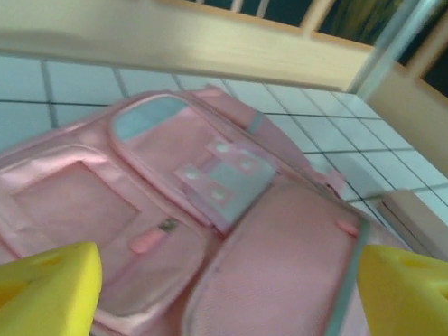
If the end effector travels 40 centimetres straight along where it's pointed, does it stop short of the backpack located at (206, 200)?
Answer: No.
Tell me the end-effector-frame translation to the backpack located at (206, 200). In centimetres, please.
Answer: 1.8 centimetres to the left / 13.2 centimetres down / 19.8 centimetres forward.
